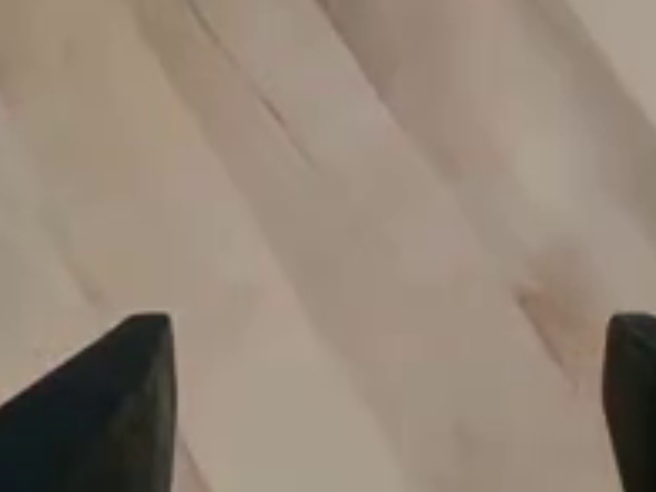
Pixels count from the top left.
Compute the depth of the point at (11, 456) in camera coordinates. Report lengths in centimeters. 7.4cm or so.
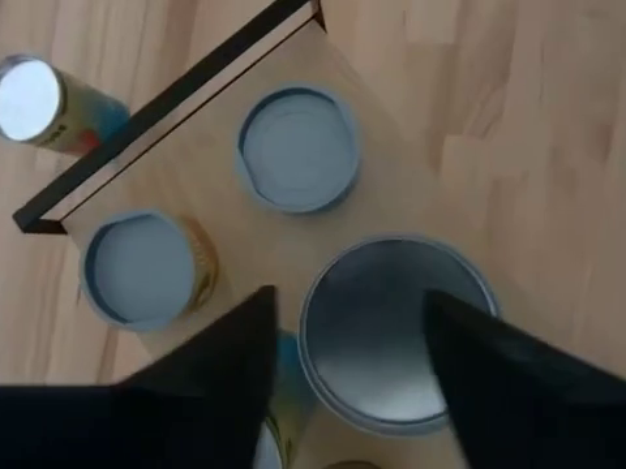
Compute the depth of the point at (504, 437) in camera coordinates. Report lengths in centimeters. 6.9cm or so.
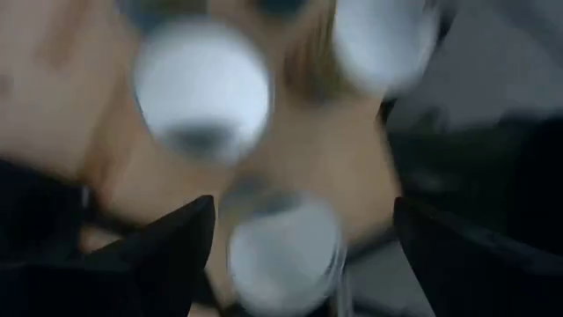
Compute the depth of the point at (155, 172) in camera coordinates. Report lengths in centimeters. 36.0cm or so.
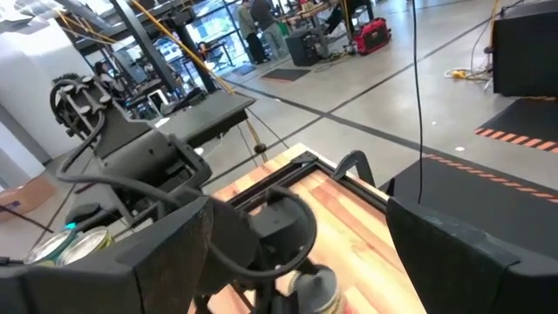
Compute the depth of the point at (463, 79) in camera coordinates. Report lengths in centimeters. 258.5cm or so.
